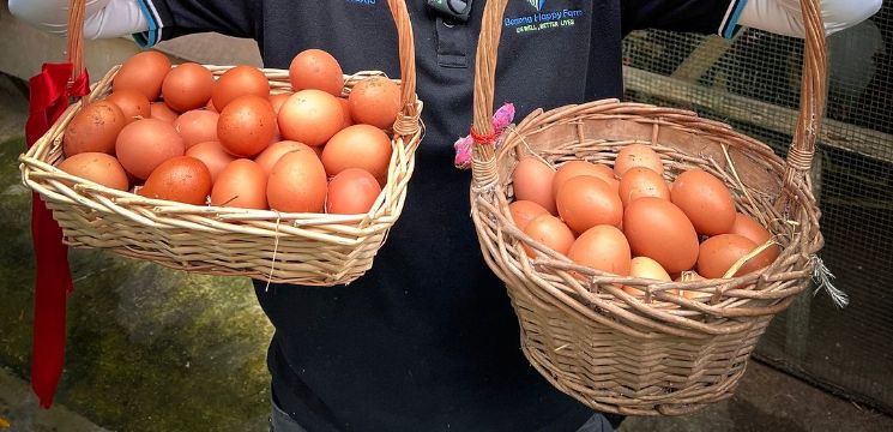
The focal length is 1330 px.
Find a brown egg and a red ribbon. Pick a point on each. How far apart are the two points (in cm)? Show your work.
Brown egg: pixel (661, 233), depth ≈ 86.5 cm
Red ribbon: pixel (49, 237), depth ≈ 92.5 cm
Gap in the image plane ≈ 41.5 cm
Depth gap = 92.5 - 86.5 = 6.0 cm
Total distance = sqrt(gap in the image plane^2 + depth gap^2) = sqrt(41.5^2 + 6.0^2) = 41.9 cm
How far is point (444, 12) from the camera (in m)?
0.949
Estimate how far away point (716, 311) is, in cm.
76.8
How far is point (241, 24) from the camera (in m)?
1.040
